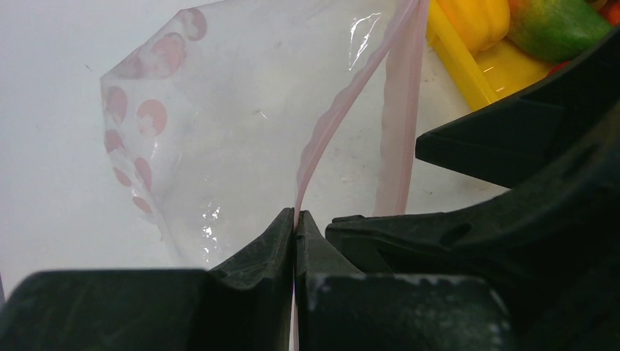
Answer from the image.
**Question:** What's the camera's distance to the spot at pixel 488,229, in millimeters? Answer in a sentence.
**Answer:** Seen from the camera, the spot at pixel 488,229 lies at a depth of 68 mm.

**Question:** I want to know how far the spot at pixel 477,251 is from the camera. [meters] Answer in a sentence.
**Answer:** The z-distance from the camera to the spot at pixel 477,251 is 0.070 m.

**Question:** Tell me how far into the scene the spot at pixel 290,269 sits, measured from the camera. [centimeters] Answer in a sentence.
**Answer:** From the lens, the spot at pixel 290,269 is about 11.2 cm away.

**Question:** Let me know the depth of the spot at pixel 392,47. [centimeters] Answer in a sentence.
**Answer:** In camera coordinates, the spot at pixel 392,47 has a depth of 38.3 cm.

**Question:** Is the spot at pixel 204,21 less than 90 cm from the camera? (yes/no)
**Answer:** yes

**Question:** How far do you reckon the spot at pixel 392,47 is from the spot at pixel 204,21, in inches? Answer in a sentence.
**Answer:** As the crow flies, the spot at pixel 392,47 to the spot at pixel 204,21 is 9.9 in.

